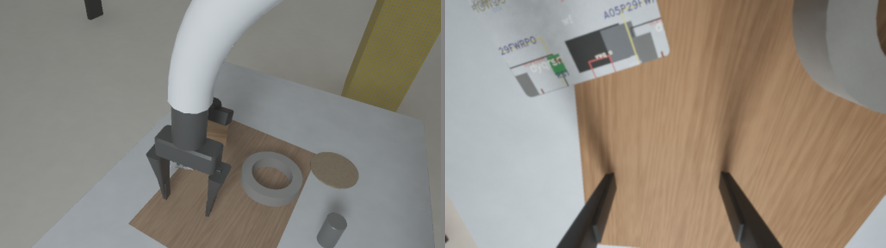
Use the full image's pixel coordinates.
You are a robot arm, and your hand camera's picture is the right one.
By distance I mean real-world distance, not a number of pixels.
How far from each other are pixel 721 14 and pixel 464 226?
70.74 inches

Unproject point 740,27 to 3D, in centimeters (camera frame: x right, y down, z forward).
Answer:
(3.8, -4.8, 10.2)

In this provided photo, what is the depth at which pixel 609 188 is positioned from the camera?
13.0cm

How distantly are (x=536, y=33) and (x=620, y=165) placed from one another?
0.090 metres

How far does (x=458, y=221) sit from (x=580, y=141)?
1.679 meters

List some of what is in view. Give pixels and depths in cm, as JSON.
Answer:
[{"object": "card", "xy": [571, 38], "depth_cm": 10.4}]

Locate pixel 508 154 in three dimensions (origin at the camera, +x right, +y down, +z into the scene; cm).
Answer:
(-10.6, 2.1, 13.7)

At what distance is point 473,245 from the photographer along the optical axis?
51.18 inches

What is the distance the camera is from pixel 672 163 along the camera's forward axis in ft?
0.457

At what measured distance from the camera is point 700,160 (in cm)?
13.8

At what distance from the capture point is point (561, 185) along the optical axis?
0.489 ft

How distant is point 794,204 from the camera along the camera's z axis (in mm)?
155

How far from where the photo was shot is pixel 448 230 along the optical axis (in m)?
1.237

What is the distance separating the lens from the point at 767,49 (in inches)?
4.21

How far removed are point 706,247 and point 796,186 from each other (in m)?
0.091
